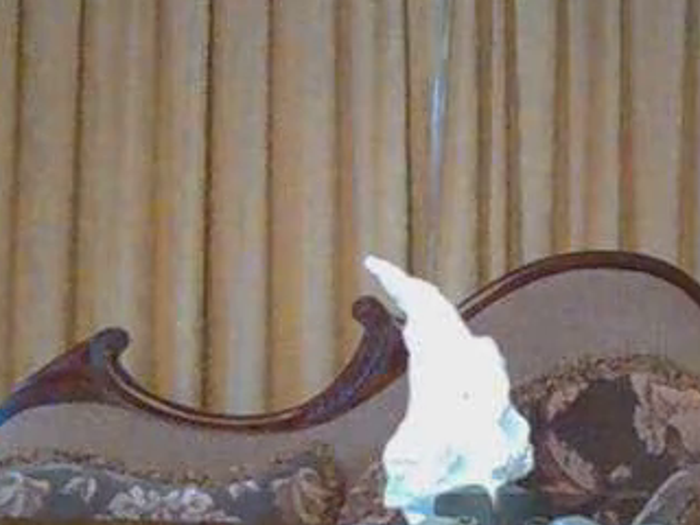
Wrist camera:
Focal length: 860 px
depth of point [206, 381] = 2.44 m.
point [639, 138] rearward offset from point [138, 469] = 0.68 m.
point [639, 138] distance from point [694, 99] = 0.19 m.
